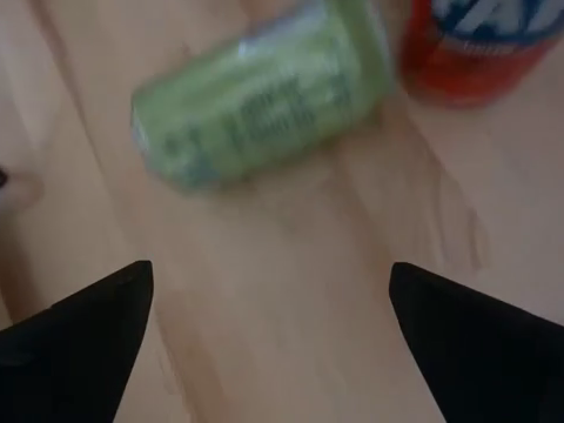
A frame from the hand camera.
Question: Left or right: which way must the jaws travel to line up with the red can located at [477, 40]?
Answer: right

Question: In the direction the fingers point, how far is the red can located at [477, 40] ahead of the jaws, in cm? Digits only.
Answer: 5.9

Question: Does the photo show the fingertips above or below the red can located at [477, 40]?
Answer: below

